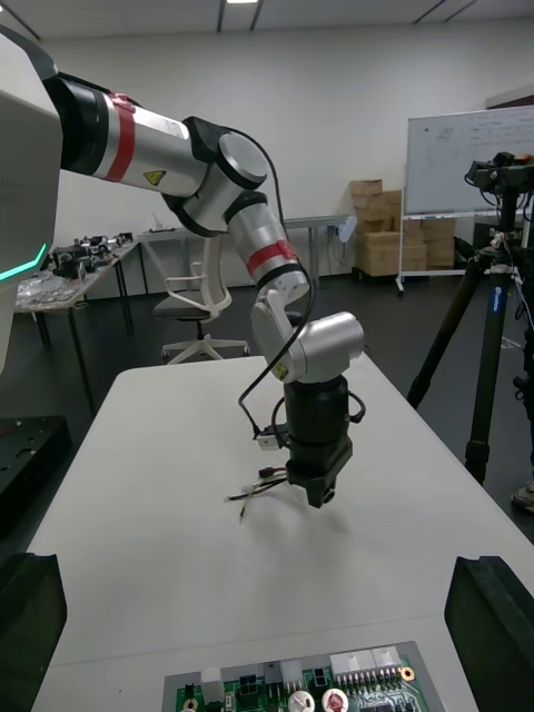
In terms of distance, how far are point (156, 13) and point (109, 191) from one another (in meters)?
1.687

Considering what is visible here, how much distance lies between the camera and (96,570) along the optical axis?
2.034ft

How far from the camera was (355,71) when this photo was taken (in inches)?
181.70

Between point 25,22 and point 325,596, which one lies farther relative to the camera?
point 25,22

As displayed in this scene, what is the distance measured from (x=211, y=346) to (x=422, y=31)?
412.9 cm

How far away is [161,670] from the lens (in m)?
0.482

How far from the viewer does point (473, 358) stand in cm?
305.8

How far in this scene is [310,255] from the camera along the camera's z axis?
17.010 ft

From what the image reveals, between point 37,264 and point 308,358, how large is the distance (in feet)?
1.020

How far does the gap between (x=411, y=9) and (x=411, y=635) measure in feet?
18.031

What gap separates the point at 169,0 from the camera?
373.8 centimetres

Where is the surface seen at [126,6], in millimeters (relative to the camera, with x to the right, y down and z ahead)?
(-1171, -3061, 3766)

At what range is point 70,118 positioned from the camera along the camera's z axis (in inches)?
16.40

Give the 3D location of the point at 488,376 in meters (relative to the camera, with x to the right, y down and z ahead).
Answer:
(0.534, 0.045, 1.017)

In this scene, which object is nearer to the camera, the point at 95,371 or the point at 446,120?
the point at 95,371

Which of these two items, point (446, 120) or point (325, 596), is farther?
point (446, 120)

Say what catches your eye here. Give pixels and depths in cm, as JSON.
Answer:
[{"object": "small yellow sticker", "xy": [282, 371], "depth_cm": 54.7}, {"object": "yellow triangular warning sign", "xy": [151, 176], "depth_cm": 51.4}]

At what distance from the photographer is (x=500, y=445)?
2193 mm
